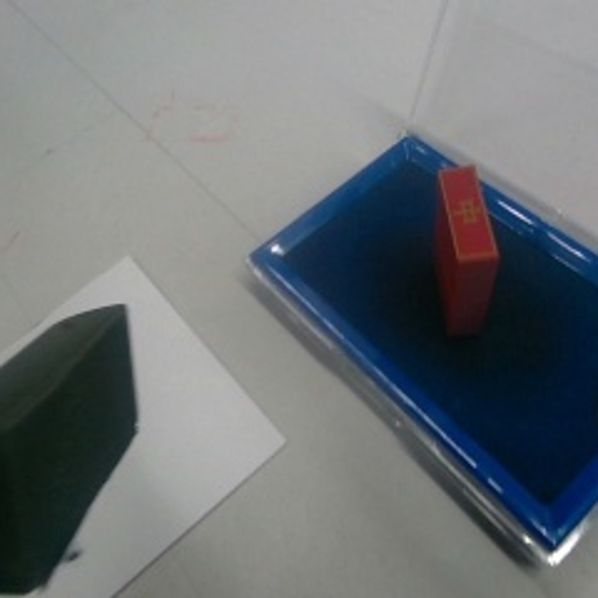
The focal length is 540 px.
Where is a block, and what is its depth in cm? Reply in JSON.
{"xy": [464, 250], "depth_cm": 13.8}
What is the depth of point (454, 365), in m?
0.166
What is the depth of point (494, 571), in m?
0.150
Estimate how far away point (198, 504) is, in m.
0.171
